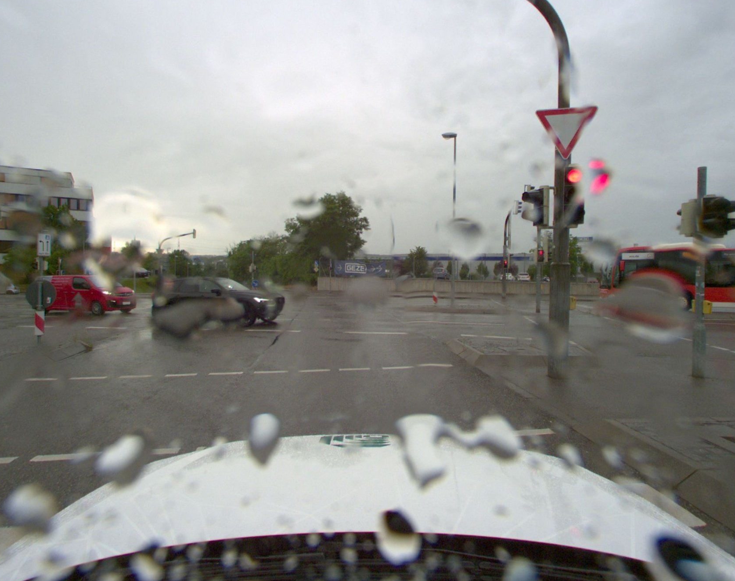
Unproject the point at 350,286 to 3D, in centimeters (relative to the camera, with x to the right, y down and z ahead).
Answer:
(-192, -46, 4390)

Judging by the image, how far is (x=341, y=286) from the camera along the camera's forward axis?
44685mm

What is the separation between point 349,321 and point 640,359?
336 inches

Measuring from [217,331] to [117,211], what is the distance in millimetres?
31031

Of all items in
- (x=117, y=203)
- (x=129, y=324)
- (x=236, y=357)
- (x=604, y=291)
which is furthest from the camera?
(x=117, y=203)

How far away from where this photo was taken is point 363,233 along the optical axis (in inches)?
2040

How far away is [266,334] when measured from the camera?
11.5 meters

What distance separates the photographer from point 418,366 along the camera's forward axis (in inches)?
280

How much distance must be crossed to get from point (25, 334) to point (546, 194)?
1012 cm

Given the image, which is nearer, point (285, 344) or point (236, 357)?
point (236, 357)

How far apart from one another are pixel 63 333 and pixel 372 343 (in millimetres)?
6636

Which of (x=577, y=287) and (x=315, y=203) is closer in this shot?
(x=577, y=287)

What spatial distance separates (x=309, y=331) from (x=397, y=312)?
6747mm

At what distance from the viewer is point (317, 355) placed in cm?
833

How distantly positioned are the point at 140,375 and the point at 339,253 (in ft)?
136

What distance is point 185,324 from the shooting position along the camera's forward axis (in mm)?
14412

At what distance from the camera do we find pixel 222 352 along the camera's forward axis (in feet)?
28.6

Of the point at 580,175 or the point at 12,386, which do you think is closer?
the point at 580,175

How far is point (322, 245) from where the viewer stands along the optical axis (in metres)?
51.8

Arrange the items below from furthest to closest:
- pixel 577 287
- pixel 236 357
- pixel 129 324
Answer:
pixel 577 287
pixel 129 324
pixel 236 357

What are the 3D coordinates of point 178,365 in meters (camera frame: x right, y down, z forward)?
(-3.37, 1.31, 7.43)

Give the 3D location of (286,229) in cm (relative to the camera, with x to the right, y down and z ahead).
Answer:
(-1305, -950, 6673)

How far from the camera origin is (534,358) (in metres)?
7.66
